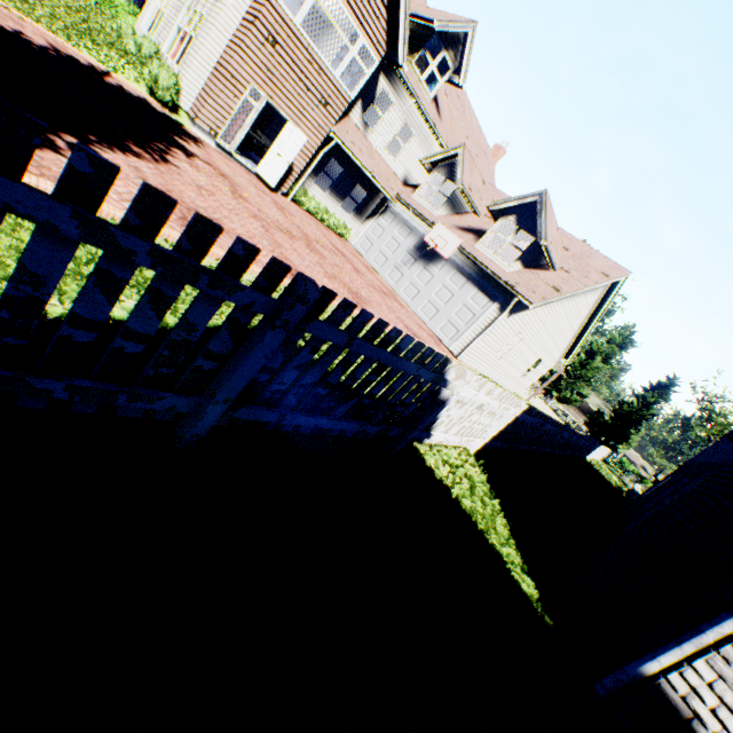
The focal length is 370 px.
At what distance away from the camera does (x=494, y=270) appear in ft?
49.6

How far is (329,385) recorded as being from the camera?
2902 millimetres

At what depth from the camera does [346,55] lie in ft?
45.0

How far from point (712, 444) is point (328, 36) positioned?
26198 mm

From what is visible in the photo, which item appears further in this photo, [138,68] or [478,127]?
[478,127]

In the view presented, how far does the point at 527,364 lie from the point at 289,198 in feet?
48.5

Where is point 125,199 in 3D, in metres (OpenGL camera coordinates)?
(-3.63, 2.51, -5.52)

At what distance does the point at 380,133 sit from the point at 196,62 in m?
8.13

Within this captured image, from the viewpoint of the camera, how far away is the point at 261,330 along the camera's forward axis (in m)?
2.09

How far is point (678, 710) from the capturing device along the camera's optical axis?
9.75ft

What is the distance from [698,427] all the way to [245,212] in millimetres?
65572

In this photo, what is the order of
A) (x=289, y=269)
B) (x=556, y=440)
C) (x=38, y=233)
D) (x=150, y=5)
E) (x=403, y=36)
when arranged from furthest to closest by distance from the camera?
(x=150, y=5), (x=403, y=36), (x=556, y=440), (x=289, y=269), (x=38, y=233)

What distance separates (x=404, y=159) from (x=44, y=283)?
67.6 ft

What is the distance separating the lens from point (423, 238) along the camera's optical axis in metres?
17.8

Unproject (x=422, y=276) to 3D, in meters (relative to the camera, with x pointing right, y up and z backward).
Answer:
(2.63, 4.26, -17.38)

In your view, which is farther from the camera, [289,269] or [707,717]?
[707,717]

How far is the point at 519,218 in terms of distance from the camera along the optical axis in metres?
15.4

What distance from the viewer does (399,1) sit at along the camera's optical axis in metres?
12.7

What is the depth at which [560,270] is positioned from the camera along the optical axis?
16000 mm

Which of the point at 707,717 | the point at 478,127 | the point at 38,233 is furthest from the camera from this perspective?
the point at 478,127

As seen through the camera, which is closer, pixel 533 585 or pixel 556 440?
pixel 533 585

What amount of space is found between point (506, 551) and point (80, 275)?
570 cm

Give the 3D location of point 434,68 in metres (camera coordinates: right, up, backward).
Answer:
(3.09, 13.55, -16.64)
